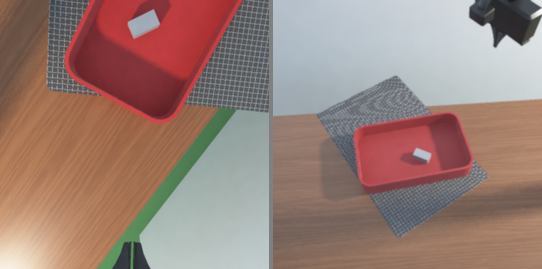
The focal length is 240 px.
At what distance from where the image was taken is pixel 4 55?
0.37 m

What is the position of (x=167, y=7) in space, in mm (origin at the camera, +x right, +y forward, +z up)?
(50, 368, 193)

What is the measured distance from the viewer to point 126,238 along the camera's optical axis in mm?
1268

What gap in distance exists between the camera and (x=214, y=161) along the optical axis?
105.3 cm

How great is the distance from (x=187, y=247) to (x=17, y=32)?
2.682ft

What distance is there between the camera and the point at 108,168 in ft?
1.35

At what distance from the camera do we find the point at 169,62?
382mm

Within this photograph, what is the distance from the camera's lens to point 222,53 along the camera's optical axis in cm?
38.5

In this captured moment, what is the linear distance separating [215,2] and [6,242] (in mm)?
527

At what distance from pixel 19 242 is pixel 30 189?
0.10 m

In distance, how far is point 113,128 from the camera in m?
0.40

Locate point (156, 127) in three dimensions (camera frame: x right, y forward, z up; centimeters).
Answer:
(3.7, 40.2, 1.2)

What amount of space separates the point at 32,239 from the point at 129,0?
0.43 metres

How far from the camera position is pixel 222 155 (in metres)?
1.02

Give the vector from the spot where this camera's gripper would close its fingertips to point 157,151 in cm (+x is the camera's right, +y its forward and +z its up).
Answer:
(4.0, 29.9, 2.3)

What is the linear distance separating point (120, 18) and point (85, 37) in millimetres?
60

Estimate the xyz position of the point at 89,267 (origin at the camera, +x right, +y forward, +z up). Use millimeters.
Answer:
(-82, 442, -243)

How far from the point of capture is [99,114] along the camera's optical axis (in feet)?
1.30

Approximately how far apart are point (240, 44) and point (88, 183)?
13.25 inches
